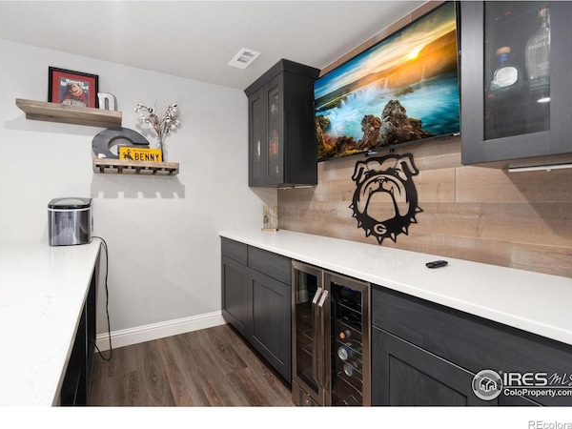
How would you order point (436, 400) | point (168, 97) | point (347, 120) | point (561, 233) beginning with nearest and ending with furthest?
1. point (436, 400)
2. point (561, 233)
3. point (347, 120)
4. point (168, 97)

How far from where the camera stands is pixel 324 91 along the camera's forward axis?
7.75ft

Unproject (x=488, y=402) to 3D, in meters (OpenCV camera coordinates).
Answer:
(0.62, 0.58, 0.91)

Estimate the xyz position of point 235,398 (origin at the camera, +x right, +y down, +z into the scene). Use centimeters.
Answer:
(-31, 115, 185)

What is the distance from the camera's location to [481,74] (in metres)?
1.14

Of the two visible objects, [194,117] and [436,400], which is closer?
[436,400]

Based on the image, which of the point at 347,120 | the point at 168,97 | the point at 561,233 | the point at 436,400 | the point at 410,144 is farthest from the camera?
the point at 168,97

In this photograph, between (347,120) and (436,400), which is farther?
(347,120)

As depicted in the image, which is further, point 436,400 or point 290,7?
point 290,7

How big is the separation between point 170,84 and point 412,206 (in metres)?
2.36

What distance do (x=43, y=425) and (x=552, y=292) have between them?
4.74 ft

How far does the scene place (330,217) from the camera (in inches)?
98.4

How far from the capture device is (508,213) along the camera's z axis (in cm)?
141

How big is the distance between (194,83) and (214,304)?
7.15ft

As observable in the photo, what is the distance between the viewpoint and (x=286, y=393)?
6.26ft

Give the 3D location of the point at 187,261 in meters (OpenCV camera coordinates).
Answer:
(-0.95, 0.45, 2.84)

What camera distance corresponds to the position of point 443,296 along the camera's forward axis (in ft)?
3.30

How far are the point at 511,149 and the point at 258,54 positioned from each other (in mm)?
1944

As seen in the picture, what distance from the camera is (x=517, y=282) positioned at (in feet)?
3.81

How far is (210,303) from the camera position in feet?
9.70

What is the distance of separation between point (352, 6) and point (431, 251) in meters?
1.54

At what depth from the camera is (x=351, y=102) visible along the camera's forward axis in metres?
2.12

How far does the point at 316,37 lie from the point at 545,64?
151 cm
